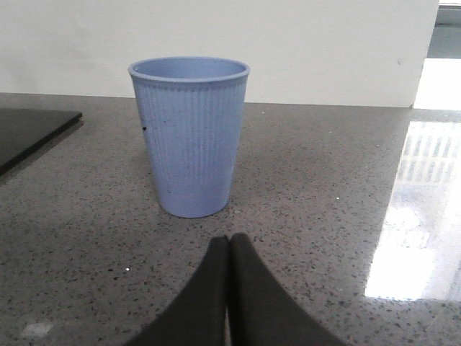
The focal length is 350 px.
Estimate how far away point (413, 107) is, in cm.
53.6
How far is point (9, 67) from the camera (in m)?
0.555
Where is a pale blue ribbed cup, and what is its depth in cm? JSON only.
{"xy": [189, 96], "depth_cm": 22.0}
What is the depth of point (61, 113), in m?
0.461
